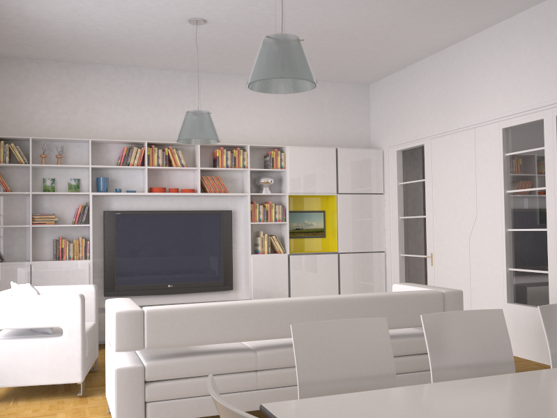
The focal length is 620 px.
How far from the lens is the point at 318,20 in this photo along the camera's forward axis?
6.40 m

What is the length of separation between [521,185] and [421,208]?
2667 millimetres

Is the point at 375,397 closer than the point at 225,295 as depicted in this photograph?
Yes

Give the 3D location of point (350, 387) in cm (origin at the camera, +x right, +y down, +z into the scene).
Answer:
(32, 79, 272)

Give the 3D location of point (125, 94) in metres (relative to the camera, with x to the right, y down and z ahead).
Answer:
(-1.98, -1.49, 8.10)

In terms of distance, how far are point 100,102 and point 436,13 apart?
4319 mm

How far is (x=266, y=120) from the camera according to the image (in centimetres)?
873

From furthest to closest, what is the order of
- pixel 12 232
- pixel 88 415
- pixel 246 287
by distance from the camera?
pixel 246 287 > pixel 12 232 > pixel 88 415

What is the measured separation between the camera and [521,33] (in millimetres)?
6208

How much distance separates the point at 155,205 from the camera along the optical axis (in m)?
8.08

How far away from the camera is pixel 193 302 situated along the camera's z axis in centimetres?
791

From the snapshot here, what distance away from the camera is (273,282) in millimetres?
8262

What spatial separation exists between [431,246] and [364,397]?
18.7ft

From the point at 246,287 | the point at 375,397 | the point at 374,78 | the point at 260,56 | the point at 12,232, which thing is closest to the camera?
the point at 375,397

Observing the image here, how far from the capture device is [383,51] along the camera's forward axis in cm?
753

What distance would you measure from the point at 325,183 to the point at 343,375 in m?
5.96

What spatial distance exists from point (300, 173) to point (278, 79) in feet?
14.3

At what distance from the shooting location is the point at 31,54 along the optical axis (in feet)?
24.6

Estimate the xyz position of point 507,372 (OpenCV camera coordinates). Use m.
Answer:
(1.11, 0.79, 2.98)

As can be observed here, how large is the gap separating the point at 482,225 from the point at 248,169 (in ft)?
10.2

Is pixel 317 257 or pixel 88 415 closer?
pixel 88 415

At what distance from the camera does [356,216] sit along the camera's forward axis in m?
8.71

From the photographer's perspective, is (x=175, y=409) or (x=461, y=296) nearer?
(x=175, y=409)
